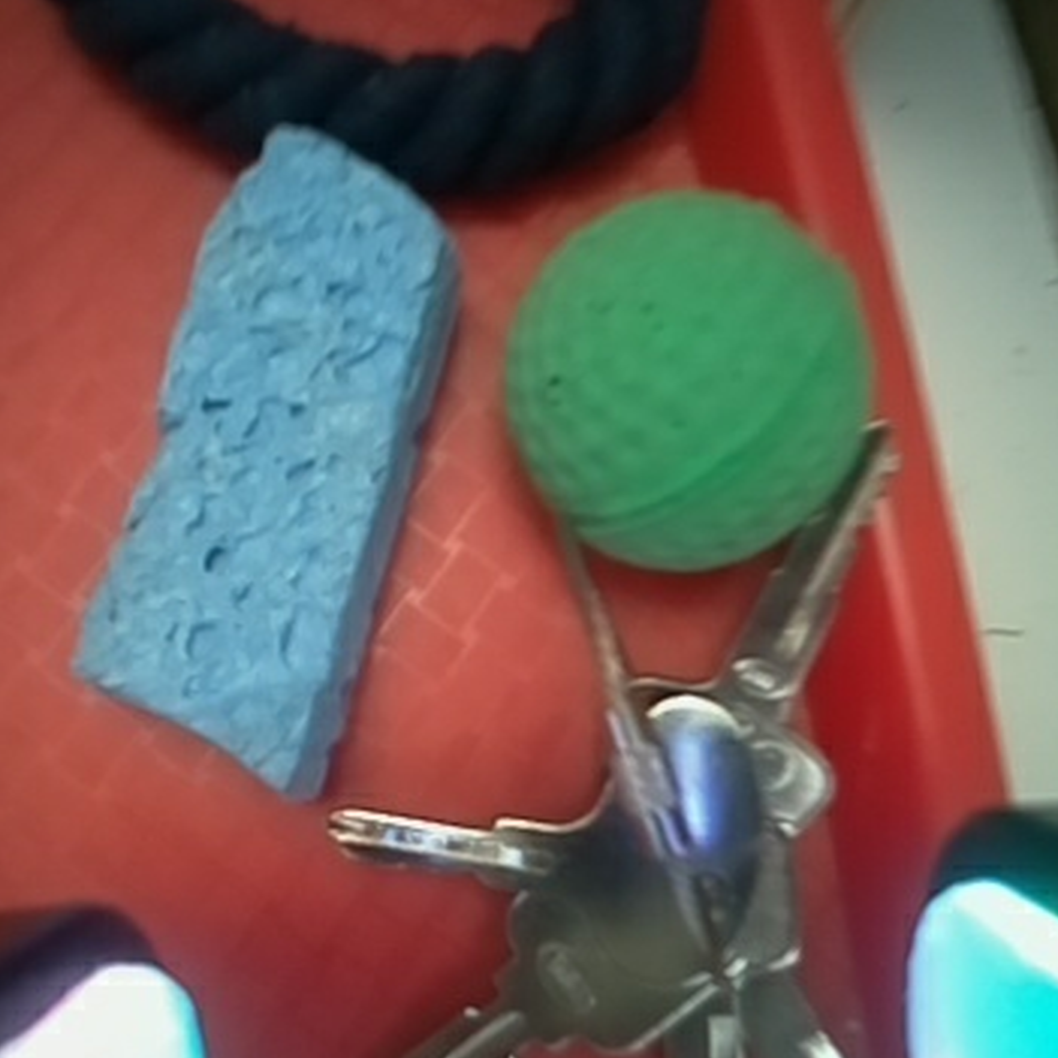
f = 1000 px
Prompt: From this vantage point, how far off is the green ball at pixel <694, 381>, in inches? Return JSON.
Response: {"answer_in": 3.7}

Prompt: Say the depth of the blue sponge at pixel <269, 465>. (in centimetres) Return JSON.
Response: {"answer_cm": 10.4}

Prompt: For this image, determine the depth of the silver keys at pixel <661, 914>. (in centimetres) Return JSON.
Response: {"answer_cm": 11.8}

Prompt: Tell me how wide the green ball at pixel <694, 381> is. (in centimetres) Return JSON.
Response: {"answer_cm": 3.8}

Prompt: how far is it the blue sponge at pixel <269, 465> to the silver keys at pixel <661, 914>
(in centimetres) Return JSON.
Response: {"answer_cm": 6.8}

